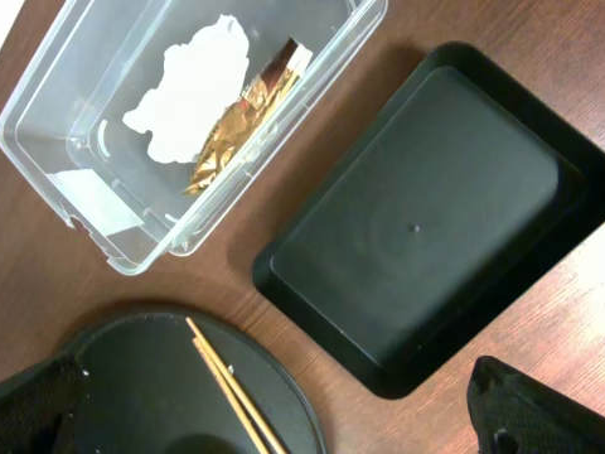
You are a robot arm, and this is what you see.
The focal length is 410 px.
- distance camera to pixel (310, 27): 37.7 centimetres
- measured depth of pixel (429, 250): 39.4 centimetres
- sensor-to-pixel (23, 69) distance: 43.8 centimetres
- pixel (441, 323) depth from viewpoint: 40.3 centimetres
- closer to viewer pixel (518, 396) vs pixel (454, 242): pixel (518, 396)
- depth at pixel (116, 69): 40.7 centimetres
